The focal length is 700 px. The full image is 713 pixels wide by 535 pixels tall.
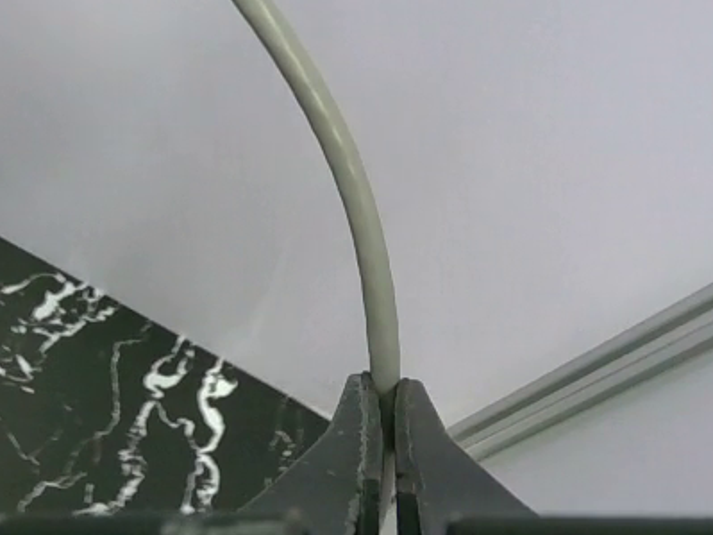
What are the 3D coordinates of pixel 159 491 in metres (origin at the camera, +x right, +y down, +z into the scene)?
(-0.127, 0.145, 0.452)

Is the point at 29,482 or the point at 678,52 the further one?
the point at 29,482

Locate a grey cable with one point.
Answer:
(349, 172)

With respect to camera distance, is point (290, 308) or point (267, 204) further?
point (290, 308)

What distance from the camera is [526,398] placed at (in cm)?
49.8

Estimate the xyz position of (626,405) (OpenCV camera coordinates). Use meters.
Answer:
(0.173, 0.088, 0.435)

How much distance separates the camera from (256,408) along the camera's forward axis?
0.53 m

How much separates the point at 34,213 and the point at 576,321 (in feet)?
1.17

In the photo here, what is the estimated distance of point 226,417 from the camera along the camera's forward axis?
51.1 cm

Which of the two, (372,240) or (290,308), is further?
(290,308)

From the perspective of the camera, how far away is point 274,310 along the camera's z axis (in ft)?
1.61

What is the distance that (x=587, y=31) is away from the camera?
321 mm

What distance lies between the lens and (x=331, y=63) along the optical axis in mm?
355

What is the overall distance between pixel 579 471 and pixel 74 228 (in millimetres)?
365

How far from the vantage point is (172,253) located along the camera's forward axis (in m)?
0.47

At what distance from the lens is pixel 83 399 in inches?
17.92

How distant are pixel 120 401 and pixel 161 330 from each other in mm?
67

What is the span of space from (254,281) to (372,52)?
0.616 feet
